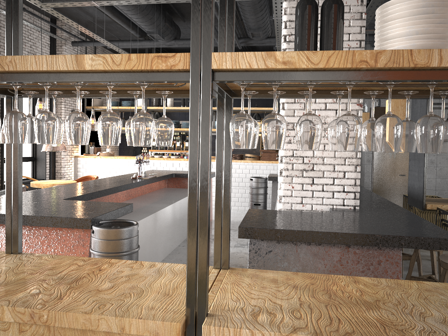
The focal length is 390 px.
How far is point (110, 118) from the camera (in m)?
1.601
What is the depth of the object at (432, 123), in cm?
145.1
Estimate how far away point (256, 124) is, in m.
1.794
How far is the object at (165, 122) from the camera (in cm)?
191.0
